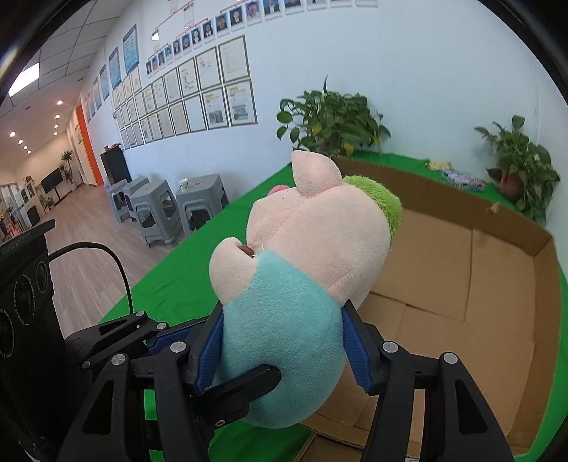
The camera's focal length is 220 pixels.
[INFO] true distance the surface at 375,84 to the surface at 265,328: 48 inches.
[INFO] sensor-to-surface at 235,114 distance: 55 inches.
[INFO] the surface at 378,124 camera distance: 37 inches.
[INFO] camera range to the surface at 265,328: 4 inches.
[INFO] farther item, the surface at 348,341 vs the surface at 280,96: The surface at 280,96.
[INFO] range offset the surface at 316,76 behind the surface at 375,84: 5 inches.
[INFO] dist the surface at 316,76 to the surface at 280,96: 11 inches.
